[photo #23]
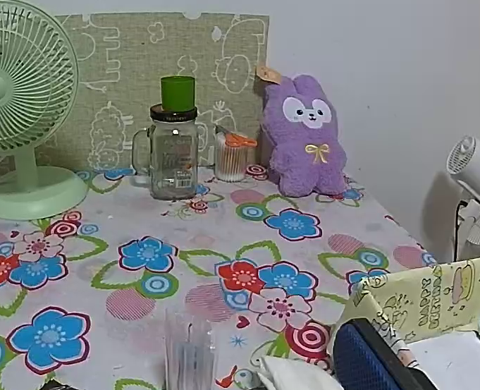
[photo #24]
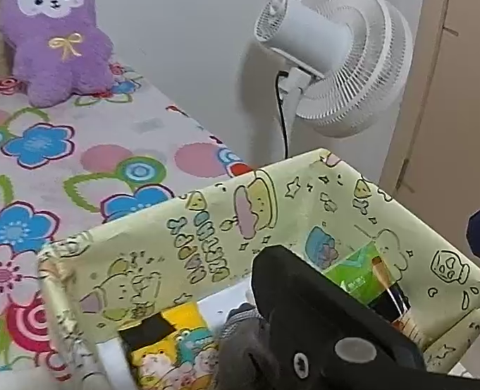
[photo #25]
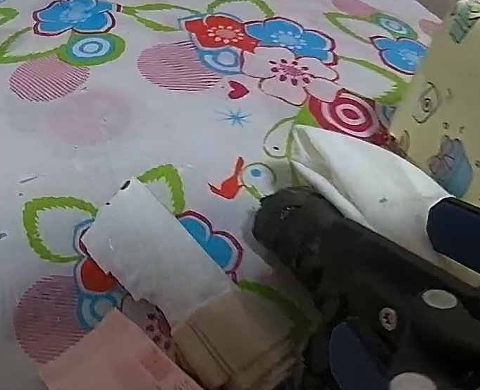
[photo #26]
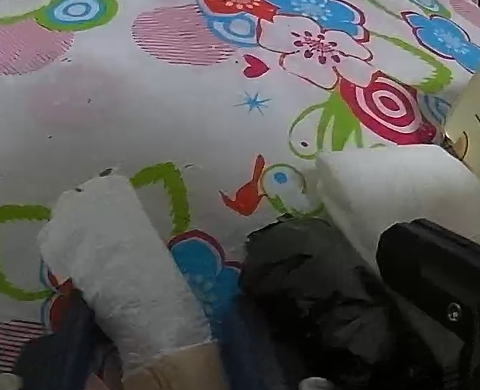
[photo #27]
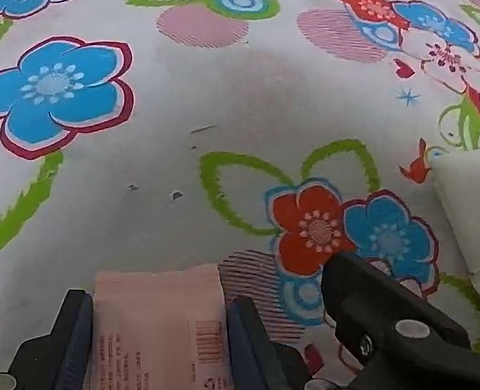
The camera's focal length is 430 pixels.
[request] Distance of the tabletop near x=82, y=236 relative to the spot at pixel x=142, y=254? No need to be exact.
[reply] 2 cm
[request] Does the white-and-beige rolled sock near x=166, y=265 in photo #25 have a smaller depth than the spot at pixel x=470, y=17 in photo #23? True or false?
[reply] true
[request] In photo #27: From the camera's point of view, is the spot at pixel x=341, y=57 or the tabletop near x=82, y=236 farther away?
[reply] the spot at pixel x=341, y=57
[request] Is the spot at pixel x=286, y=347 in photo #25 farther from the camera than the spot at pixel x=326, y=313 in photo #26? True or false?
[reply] true
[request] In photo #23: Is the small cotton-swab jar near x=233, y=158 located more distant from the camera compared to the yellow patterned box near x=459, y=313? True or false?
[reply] true
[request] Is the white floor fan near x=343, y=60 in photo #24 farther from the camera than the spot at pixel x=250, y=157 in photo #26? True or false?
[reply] true
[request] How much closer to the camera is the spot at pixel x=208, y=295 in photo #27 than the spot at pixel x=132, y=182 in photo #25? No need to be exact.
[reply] 5 cm
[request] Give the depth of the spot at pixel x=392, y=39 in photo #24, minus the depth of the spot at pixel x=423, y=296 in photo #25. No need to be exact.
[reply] 59 cm
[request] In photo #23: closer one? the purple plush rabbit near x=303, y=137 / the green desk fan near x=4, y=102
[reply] the green desk fan
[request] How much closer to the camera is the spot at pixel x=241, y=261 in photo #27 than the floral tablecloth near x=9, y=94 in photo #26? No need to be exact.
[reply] 3 cm
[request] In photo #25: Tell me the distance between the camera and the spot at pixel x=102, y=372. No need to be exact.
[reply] 13 cm
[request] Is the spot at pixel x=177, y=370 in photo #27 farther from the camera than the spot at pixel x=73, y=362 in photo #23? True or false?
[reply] false
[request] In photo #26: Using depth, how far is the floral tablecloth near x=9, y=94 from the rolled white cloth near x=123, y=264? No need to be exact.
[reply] 12 cm
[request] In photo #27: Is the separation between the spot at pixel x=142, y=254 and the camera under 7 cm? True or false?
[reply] false
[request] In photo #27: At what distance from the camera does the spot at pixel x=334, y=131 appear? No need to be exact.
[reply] 20 cm
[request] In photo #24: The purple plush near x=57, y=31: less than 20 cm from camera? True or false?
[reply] false
